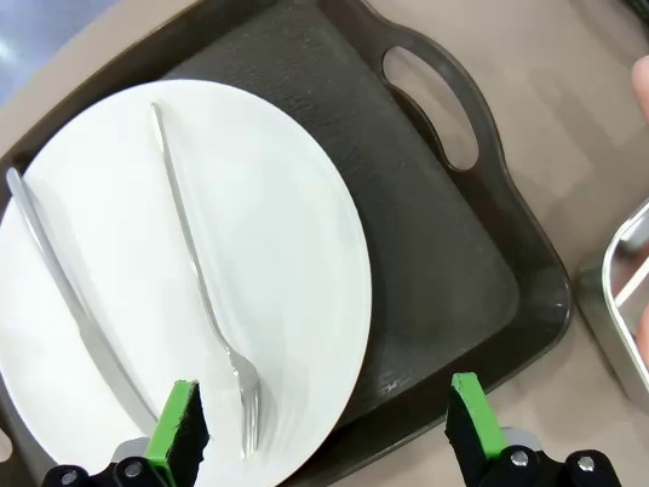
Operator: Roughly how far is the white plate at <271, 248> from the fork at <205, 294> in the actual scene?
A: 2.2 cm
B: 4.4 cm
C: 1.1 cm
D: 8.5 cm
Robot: B
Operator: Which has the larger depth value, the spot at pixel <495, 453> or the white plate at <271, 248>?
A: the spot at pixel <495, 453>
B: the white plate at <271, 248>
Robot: B
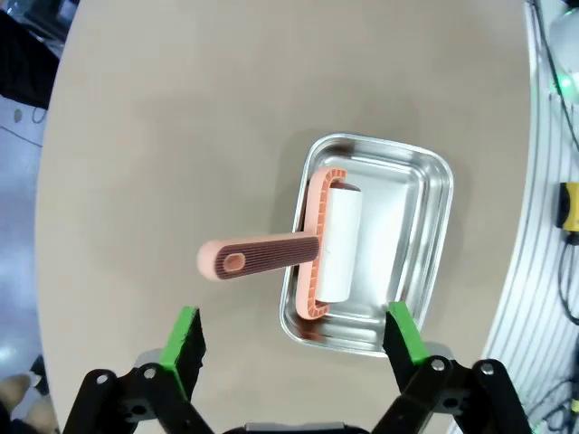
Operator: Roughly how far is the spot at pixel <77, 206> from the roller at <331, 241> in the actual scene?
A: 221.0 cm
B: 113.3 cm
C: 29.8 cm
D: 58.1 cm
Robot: C
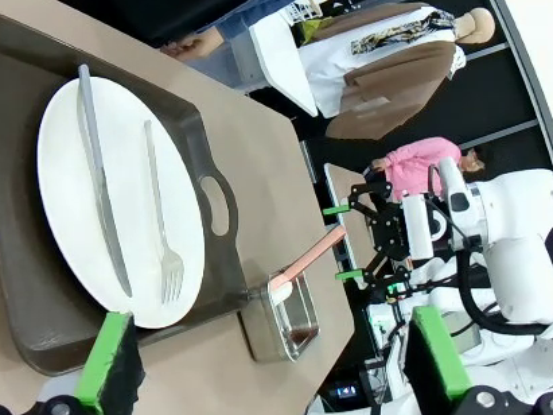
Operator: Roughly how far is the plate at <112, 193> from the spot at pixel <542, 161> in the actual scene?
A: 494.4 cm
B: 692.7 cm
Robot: A
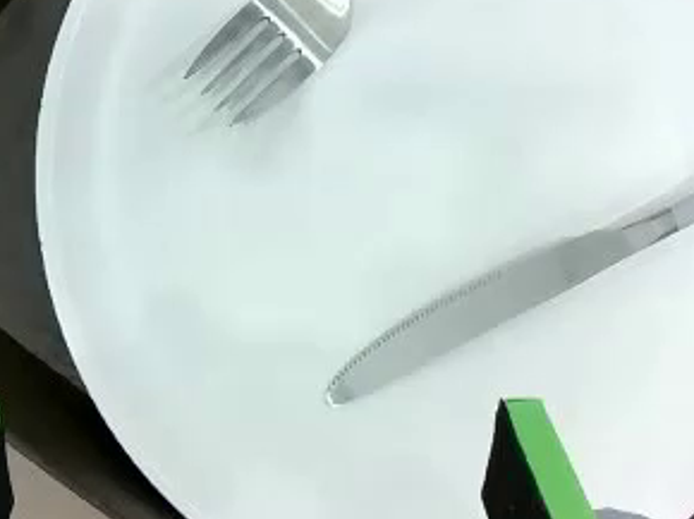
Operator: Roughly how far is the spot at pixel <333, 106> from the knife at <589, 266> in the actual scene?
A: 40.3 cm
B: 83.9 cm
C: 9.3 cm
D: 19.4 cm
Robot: C
